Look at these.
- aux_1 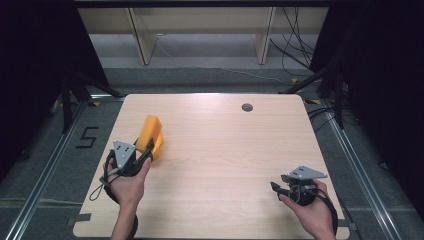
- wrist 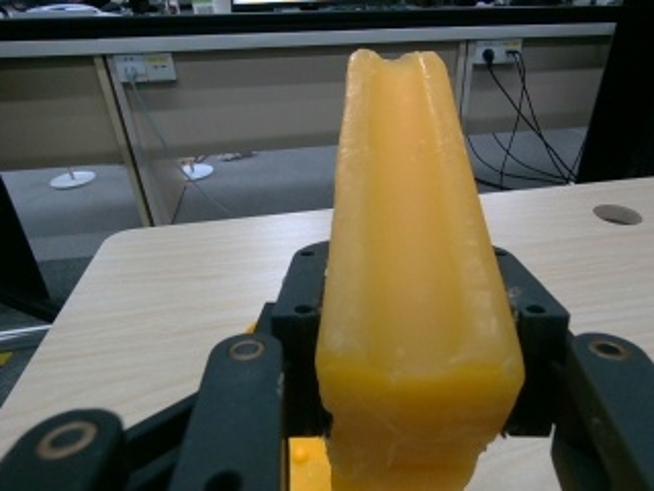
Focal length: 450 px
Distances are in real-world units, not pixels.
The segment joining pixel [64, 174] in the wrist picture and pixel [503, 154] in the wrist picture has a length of two hundred fourteen centimetres.
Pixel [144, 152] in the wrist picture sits one hundred fifty-five centimetres from the camera.
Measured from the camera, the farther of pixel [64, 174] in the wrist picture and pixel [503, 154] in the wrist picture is pixel [64, 174] in the wrist picture.
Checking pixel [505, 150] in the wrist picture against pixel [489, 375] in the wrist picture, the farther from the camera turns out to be pixel [505, 150] in the wrist picture.
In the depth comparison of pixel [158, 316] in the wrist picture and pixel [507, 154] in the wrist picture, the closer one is pixel [158, 316] in the wrist picture.
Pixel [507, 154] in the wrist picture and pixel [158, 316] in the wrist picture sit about one hundred seventy-one centimetres from each other.
